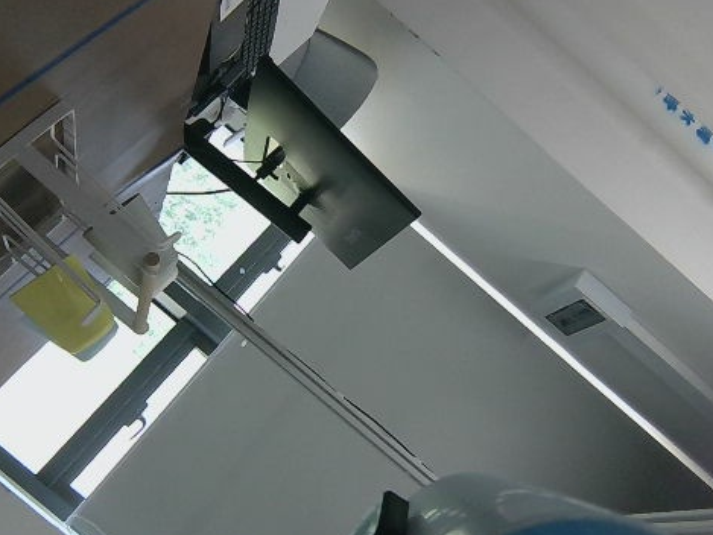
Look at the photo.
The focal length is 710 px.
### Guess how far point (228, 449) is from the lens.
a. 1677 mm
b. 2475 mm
b

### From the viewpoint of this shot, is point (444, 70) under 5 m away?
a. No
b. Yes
b

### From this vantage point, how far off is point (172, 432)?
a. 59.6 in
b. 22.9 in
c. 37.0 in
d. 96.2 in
d

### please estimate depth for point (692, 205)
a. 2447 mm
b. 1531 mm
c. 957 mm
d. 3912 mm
a

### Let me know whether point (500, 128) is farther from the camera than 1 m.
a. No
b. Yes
b

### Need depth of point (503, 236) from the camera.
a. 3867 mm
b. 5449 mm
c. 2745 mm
c

